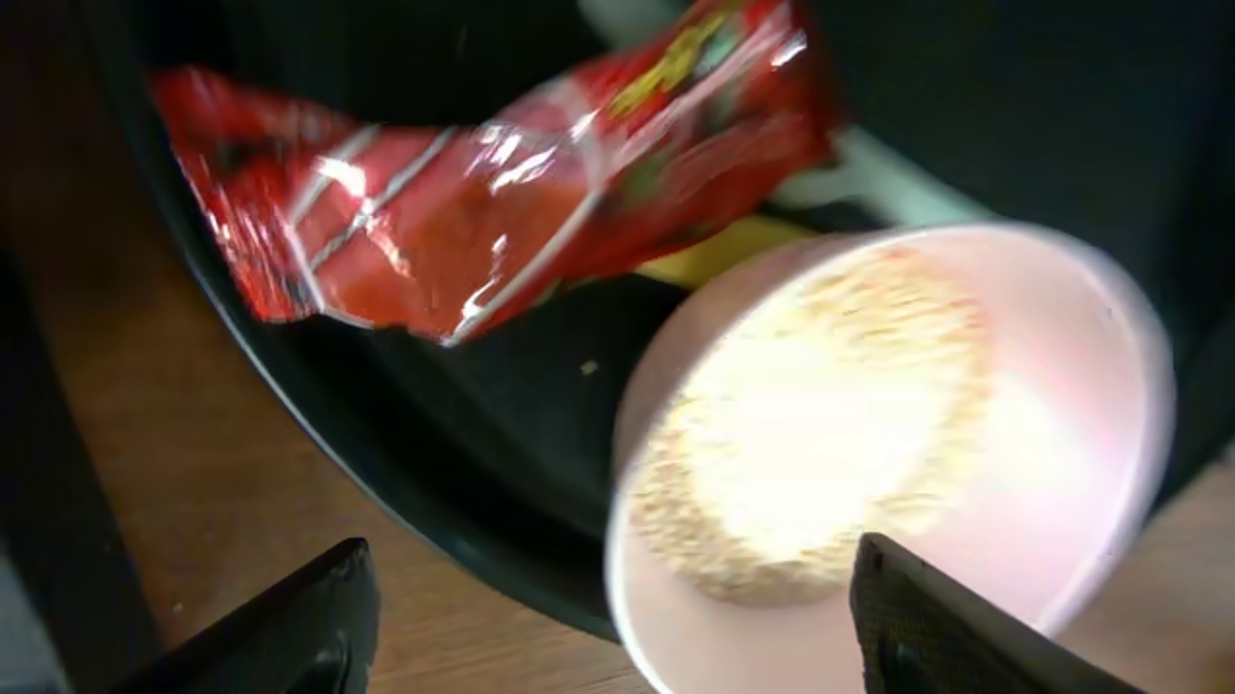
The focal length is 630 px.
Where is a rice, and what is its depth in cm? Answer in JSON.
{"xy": [813, 450], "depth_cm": 16.0}
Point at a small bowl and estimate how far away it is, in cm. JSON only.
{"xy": [1035, 533], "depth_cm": 15.5}
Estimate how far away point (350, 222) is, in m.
0.104
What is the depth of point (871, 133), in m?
0.168
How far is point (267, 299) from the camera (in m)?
0.111
